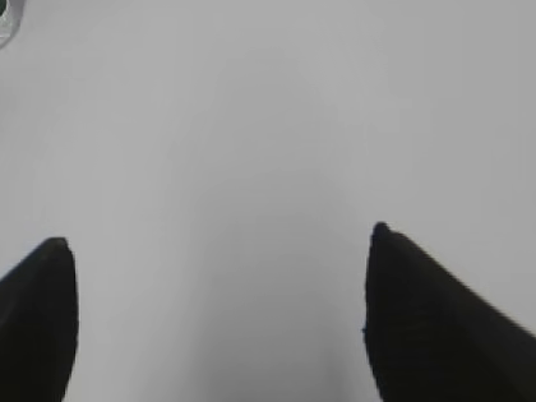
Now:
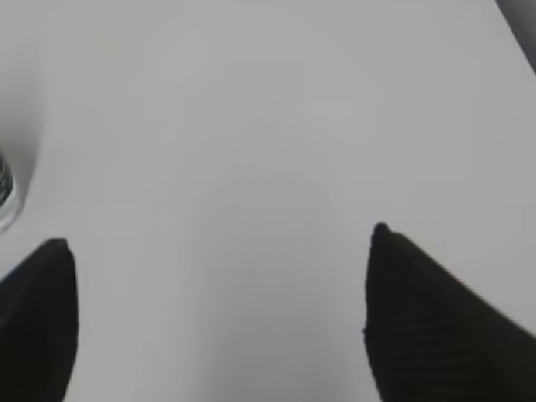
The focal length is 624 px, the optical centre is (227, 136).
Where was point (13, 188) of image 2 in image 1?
[7, 5]
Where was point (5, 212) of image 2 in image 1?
[2, 28]
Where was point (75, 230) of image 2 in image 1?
[69, 46]
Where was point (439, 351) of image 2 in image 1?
on the gripper
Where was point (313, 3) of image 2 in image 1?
out of view
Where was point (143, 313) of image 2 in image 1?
[137, 109]
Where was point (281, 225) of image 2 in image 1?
[263, 34]
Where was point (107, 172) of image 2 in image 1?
out of view
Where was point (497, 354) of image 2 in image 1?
on the gripper
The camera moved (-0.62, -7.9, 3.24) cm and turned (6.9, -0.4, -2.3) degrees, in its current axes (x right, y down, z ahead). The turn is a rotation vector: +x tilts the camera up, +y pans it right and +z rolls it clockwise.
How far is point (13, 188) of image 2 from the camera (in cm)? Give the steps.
Same point in image 1: (7, 5)
Lens distortion: small
Without the rotation = (7, 5) rotated by (-6.9, 0.4, 2.3) degrees = (20, 74)
Disparity in y = 74 - 188 = -114 px
Pixels from centre = 74 - 136 = -62 px
Depth = (focal length * move down - pixels from centre * move ahead) / disparity = (624 * (-7.9) - (-62) * 3.24) / (-114) = (-4929.6 - (-200.88)) / (-114) = -4728.72 / (-114) = 41.5 cm
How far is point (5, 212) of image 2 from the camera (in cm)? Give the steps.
Same point in image 1: (2, 28)
Lens distortion: small
Without the rotation = (2, 28) rotated by (-6.9, 0.4, 2.3) degrees = (13, 96)
Disparity in y = 96 - 212 = -116 px
Pixels from centre = 96 - 136 = -40 px
Depth = (focal length * move down - pixels from centre * move ahead) / disparity = (624 * (-7.9) - (-40) * 3.24) / (-116) = (-4929.6 - (-129.6)) / (-116) = -4800 / (-116) = 41.4 cm
